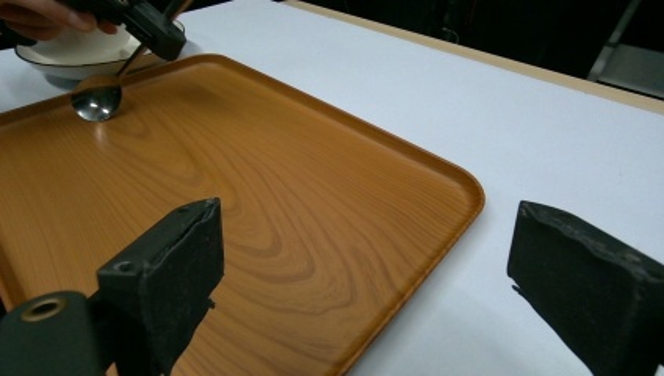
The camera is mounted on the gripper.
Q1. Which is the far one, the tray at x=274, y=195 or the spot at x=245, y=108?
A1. spot at x=245, y=108

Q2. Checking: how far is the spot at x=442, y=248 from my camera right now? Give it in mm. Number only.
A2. 218

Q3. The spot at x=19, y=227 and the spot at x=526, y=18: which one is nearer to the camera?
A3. spot at x=19, y=227

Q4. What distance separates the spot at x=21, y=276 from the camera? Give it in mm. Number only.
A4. 202

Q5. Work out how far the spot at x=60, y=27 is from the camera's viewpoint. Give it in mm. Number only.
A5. 281

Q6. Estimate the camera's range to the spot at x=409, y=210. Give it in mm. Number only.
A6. 242

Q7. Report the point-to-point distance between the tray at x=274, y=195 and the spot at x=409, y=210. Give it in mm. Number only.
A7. 98

